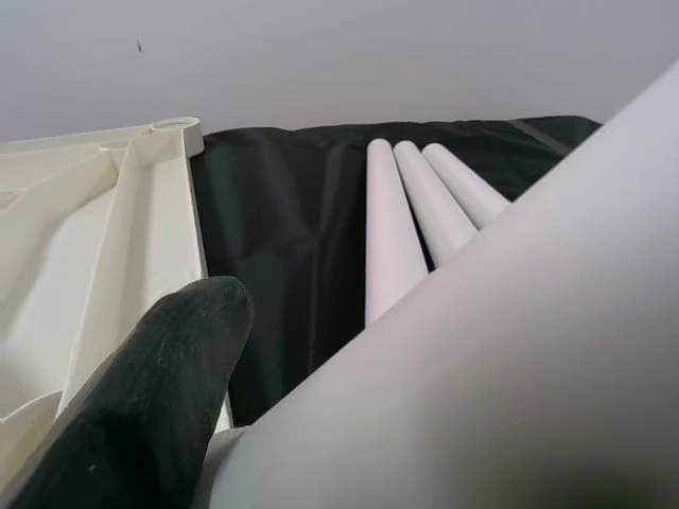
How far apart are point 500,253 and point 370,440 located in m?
0.04

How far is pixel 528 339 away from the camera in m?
0.07

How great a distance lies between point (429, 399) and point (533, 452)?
1.6 centimetres

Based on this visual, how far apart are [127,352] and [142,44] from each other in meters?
0.56

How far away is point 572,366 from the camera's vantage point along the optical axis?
6.1cm

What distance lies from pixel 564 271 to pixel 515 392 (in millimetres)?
20

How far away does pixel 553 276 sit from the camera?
6.5 centimetres

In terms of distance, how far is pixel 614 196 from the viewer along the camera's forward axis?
0.194 ft

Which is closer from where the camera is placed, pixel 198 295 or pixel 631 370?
pixel 631 370

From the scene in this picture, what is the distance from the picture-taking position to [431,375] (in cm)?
7.1

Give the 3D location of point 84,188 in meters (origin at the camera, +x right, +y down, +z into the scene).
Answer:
(-0.220, -0.053, 0.368)

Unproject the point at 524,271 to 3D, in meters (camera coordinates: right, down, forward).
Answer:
(0.030, 0.004, 0.068)

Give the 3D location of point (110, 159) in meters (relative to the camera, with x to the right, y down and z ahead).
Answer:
(-0.207, -0.081, 0.387)

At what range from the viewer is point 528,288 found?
0.219 ft

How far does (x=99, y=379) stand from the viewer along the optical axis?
0.06 m

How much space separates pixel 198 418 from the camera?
69 millimetres

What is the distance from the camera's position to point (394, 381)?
73 mm

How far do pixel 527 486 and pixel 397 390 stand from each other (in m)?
0.02
